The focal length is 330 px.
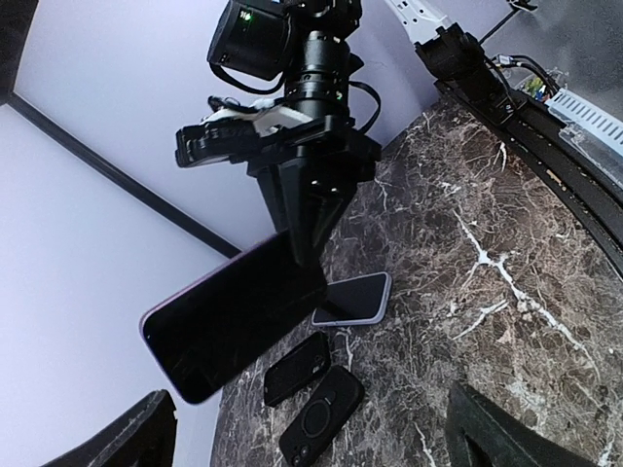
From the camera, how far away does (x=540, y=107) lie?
1.196 feet

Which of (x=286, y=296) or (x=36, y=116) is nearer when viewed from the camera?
(x=286, y=296)

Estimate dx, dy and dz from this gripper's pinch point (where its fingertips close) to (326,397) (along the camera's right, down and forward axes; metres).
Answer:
(0.028, 0.158, 0.308)

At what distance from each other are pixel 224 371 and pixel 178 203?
80.3 centimetres

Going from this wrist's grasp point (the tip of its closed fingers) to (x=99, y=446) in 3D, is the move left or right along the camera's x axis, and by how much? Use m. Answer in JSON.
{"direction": "left", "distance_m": 0.050}

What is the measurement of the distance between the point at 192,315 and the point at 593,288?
1.060 feet

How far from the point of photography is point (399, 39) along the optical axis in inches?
24.13

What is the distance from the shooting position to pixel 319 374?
0.45 metres

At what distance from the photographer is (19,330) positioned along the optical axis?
0.46m

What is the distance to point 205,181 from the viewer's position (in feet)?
2.85

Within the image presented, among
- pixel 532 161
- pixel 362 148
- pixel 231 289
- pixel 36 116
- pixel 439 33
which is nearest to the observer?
pixel 231 289

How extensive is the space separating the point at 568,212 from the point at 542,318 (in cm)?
11.7

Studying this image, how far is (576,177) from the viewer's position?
27.7 centimetres

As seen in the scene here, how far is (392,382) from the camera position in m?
0.35

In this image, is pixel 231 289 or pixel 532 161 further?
pixel 532 161

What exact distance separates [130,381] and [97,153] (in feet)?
2.09

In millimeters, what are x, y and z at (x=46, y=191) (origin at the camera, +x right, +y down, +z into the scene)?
(-645, -108, 662)

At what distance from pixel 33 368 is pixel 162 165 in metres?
0.60

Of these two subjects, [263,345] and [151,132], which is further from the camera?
[151,132]

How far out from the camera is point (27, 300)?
504 mm

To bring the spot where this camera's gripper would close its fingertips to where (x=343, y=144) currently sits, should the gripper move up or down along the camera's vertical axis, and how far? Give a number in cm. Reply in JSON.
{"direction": "up", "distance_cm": 11.7}

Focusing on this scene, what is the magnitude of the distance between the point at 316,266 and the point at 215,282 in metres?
0.09

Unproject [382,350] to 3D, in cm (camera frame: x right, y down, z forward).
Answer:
(9.8, 14.5, 39.2)

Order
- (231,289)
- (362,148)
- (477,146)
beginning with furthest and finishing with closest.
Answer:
(477,146)
(362,148)
(231,289)

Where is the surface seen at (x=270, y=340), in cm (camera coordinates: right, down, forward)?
(-2.4, 7.5, 23.0)

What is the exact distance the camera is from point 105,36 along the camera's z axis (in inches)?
24.09

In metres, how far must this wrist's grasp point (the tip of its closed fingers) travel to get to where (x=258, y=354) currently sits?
0.14
